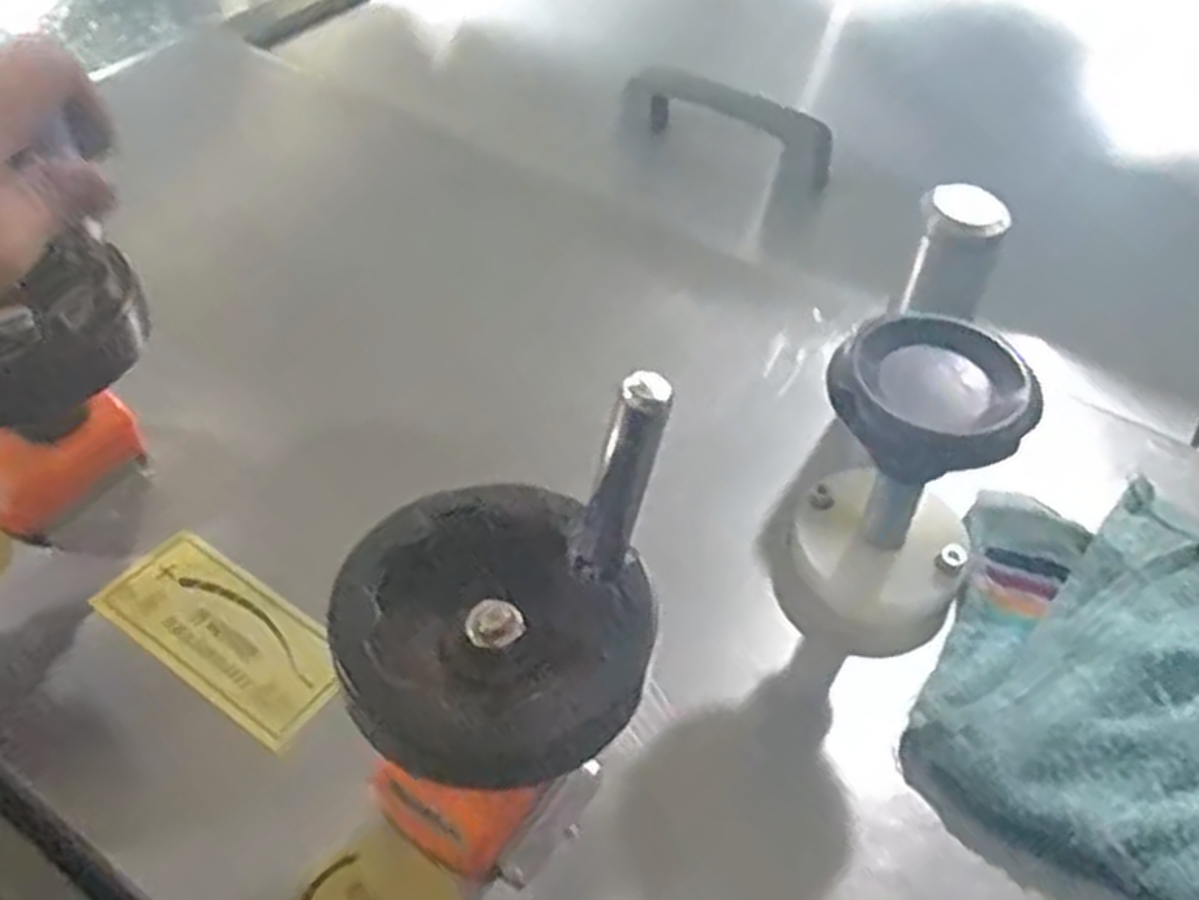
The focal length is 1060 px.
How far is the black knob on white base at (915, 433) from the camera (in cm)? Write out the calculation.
Edge pixels: (963, 319), (812, 637)
Actual span ≈ 13.9 cm
Apparent span = √((963 − 812)² + (637 − 319)²) = 352 px
Distance = focal length × actual span ÷ apparent span = 1060 × 13.9 ÷ 352 = 41.9 cm
